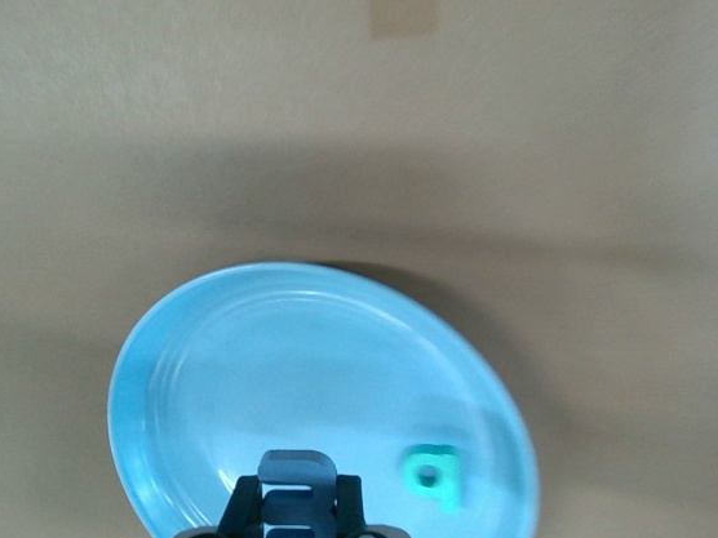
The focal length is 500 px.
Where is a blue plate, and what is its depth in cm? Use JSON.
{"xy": [262, 358], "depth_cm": 22.9}
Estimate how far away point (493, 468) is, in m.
0.21
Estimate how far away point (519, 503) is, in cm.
19.9
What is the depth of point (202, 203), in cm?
21.8
